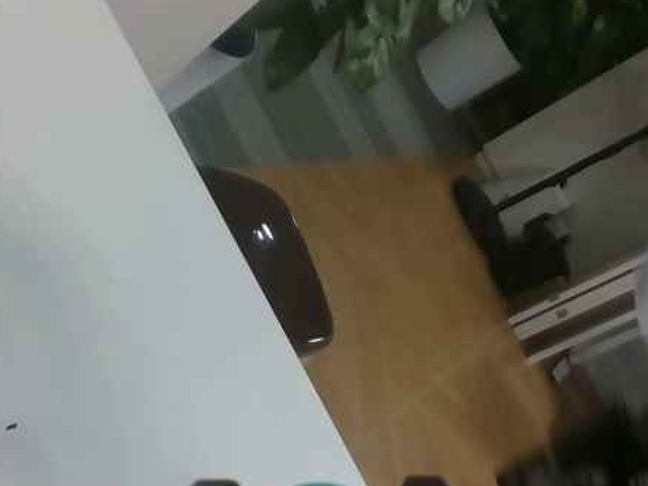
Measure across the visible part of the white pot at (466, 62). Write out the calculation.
Physical size ≈ 29.9 cm
Edges: (447, 29), (483, 89)
Apparent size = sqrt((483 - 447)^2 + (89 - 29)^2) = 70 px
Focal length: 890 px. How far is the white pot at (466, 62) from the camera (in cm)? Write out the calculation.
Distance = focal length * physical size / apparent size = 890 * 29.9 / 70 = 380.2 cm
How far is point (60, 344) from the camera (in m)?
0.45
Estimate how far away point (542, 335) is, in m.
3.67
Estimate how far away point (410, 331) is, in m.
2.65
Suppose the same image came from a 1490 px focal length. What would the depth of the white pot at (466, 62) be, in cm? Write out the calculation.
Distance = focal length * physical size / apparent size = 1490 * 29.9 / 70 = 636.4 cm
